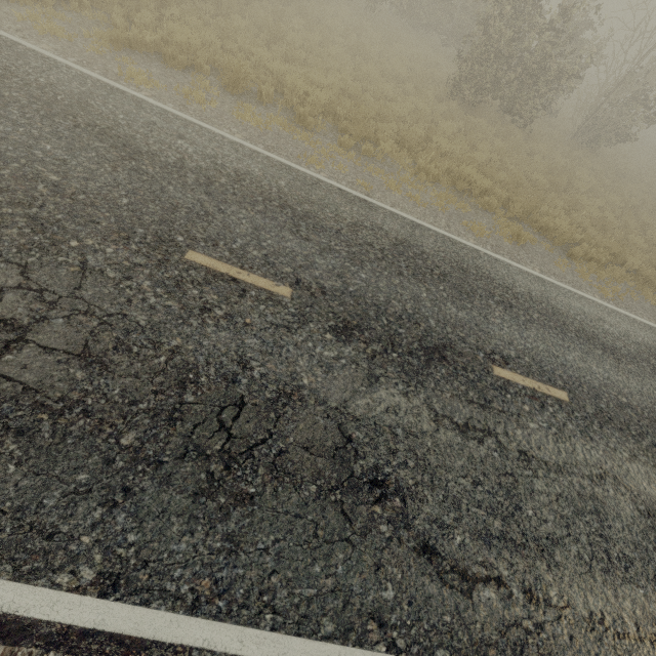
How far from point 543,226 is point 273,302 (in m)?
9.37

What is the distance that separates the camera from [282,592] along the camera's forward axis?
2887 millimetres

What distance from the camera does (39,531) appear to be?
2.58 m

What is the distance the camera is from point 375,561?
3.26 m

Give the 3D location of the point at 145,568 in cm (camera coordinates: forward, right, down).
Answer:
(267, -149, 196)

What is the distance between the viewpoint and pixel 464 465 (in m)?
4.16

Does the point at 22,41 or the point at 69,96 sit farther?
the point at 22,41

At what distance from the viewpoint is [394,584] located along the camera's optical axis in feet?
10.5

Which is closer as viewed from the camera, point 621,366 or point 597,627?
point 597,627

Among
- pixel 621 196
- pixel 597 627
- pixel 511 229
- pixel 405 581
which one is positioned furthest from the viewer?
pixel 621 196

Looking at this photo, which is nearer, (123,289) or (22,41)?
(123,289)

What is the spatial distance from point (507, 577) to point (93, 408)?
184 inches

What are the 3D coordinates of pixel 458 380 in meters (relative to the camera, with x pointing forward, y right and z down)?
(4.92, 1.96, 0.79)

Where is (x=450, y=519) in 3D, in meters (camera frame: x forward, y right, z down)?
(3.74, 1.40, 2.18)

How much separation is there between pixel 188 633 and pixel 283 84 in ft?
39.0

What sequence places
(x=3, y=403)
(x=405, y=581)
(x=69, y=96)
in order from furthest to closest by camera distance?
(x=69, y=96)
(x=405, y=581)
(x=3, y=403)

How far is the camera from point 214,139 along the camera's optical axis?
6434 mm

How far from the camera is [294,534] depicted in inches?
124

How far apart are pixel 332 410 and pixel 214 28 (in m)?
11.8

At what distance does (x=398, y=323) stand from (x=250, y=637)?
3.99 metres

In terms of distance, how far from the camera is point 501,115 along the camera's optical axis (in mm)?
15781

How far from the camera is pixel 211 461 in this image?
3.23 meters

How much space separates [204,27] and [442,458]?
40.2ft
